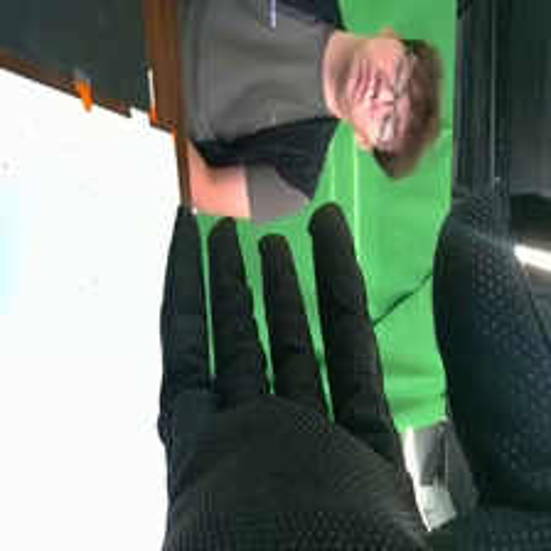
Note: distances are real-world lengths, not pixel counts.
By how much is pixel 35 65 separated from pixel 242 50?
630mm

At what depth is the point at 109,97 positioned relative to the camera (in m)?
0.26

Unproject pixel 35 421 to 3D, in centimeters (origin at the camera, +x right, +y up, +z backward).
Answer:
(-15.3, -5.3, -17.4)

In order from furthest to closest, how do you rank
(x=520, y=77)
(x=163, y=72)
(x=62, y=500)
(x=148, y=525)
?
(x=520, y=77)
(x=163, y=72)
(x=148, y=525)
(x=62, y=500)

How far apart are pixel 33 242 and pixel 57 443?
0.08 meters

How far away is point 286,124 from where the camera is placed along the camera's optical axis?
2.601 ft

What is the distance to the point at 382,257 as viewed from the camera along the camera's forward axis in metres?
1.43

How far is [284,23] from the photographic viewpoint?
73.3cm

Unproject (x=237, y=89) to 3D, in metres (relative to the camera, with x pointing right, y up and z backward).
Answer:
(-0.113, 0.287, -0.769)

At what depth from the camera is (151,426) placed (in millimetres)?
313

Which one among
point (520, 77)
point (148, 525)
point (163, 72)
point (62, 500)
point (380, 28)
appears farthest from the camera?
point (520, 77)

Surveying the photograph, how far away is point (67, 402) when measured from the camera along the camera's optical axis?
20.0cm

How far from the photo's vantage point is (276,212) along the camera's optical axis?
825 mm

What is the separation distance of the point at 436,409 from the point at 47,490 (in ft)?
5.61

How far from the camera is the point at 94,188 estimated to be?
0.24 metres

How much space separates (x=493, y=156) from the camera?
6.884 feet

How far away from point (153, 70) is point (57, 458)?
0.28 meters

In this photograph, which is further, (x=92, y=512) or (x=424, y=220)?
(x=424, y=220)

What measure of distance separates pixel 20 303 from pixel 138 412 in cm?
14.4

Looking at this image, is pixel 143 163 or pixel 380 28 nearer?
pixel 143 163

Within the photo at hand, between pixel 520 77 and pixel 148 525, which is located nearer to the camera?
pixel 148 525

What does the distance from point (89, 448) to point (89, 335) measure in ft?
0.17

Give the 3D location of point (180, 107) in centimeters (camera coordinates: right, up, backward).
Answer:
(-15.7, 15.1, -44.5)
